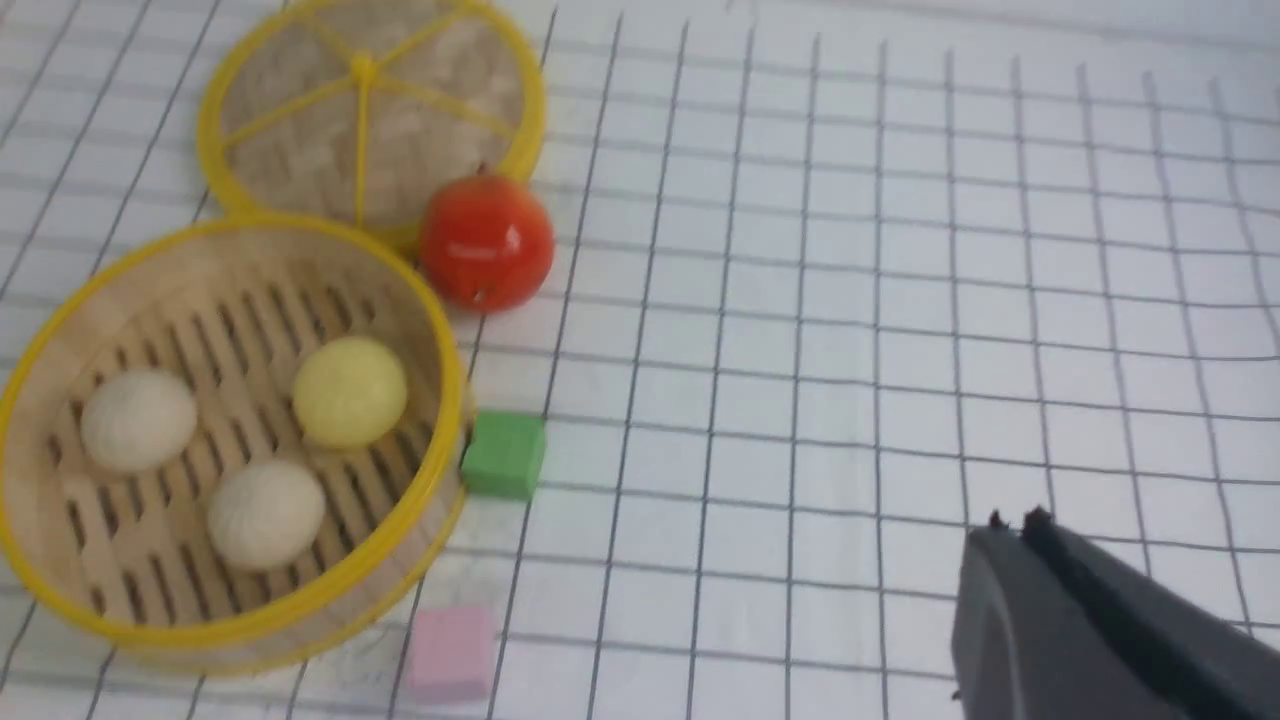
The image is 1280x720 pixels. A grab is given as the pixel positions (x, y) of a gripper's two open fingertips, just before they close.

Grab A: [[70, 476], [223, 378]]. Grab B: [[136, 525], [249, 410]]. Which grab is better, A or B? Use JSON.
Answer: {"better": "A", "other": "slips"}

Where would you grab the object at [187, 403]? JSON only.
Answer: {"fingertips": [[91, 485], [209, 378]]}

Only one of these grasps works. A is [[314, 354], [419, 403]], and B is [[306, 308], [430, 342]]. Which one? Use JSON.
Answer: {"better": "A", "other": "misses"}

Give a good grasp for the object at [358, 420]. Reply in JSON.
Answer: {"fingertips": [[282, 373], [427, 414]]}

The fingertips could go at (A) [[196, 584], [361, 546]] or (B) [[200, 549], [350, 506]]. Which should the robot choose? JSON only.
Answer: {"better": "B", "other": "slips"}

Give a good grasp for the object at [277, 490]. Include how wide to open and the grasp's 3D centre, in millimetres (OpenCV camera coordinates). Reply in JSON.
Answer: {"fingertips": [[213, 582], [333, 464]], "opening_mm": 76, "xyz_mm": [-189, 71, 448]}

